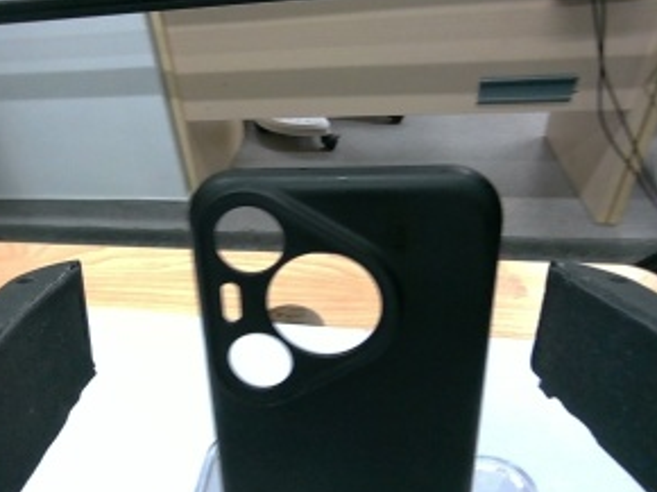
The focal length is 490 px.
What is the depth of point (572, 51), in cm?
110.1
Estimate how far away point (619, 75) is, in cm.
110.6
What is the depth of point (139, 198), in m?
1.569
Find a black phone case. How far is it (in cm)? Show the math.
Pixel: (350, 352)
Opposite edges: (205, 343), (485, 343)
Apparent size = 485 − 205 = 280 px
True size ≈ 7.3 cm
Depth = focal length × true size / apparent size = 490 × 7.3 / 280 = 12.8 cm
